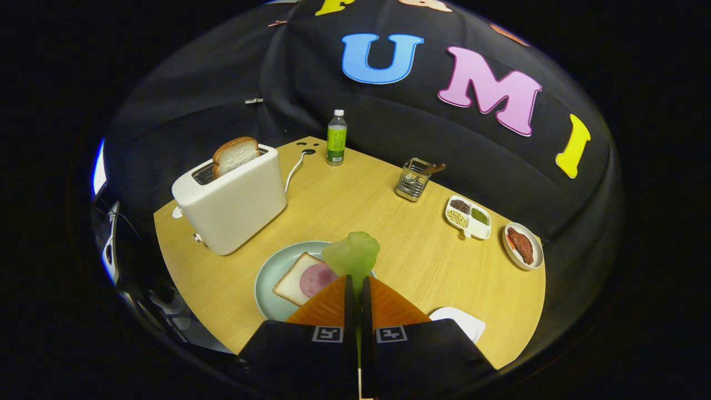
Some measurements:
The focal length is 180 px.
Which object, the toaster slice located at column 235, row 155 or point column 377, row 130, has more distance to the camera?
Point column 377, row 130
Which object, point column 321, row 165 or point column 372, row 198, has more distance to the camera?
Point column 321, row 165
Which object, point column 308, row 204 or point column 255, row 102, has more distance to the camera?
Point column 255, row 102
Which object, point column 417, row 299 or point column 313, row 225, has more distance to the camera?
Point column 313, row 225
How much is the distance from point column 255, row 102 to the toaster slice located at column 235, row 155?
766 mm
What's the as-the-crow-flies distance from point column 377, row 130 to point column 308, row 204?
449 mm
